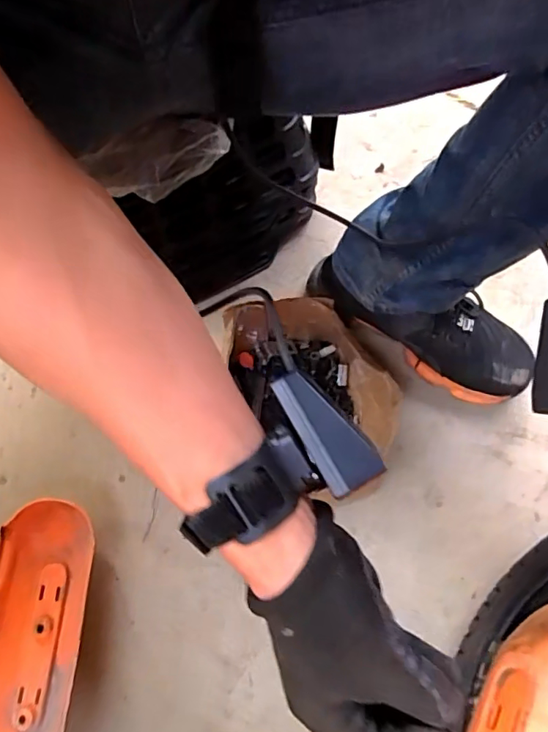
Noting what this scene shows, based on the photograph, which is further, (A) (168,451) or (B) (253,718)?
(B) (253,718)

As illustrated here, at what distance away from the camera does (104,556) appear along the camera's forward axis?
52.5 cm

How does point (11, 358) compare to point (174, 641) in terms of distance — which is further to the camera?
point (174, 641)

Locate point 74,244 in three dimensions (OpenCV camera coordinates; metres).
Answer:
(-0.089, -0.053, 0.229)

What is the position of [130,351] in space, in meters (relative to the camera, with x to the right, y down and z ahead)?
(-0.065, -0.005, 0.227)

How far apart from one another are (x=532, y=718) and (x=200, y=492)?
0.213 meters

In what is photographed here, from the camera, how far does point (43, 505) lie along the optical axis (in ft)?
1.733

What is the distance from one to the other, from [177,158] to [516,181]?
0.289 metres

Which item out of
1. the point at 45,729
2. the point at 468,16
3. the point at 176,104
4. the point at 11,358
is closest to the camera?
the point at 11,358

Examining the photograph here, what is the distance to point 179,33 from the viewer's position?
33.8cm

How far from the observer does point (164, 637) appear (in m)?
0.497

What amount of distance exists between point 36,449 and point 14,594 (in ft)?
0.510

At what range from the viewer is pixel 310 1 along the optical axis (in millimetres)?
322

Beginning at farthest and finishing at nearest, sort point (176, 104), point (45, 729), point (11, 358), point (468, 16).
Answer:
point (45, 729) → point (176, 104) → point (468, 16) → point (11, 358)

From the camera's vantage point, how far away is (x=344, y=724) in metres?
0.247

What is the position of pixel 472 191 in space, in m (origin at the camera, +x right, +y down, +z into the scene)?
(0.151, -0.131, 0.396)

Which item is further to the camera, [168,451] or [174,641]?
[174,641]

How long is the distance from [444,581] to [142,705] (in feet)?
1.080

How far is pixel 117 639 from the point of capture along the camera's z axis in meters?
0.496

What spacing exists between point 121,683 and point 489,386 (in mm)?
490

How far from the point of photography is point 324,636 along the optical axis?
0.232m

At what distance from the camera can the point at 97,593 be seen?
0.508 m

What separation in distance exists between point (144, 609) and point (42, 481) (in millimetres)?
183
